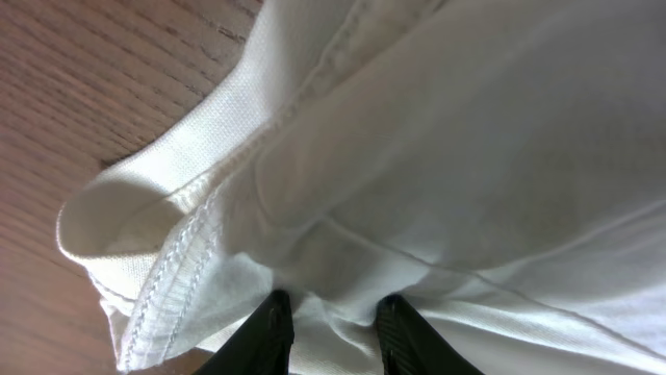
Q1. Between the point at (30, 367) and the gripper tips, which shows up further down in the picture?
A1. the point at (30, 367)

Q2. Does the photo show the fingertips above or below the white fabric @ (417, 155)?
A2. below

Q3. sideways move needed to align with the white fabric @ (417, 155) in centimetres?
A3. right by 1.6

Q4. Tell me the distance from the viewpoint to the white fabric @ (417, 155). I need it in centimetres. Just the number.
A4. 6.0

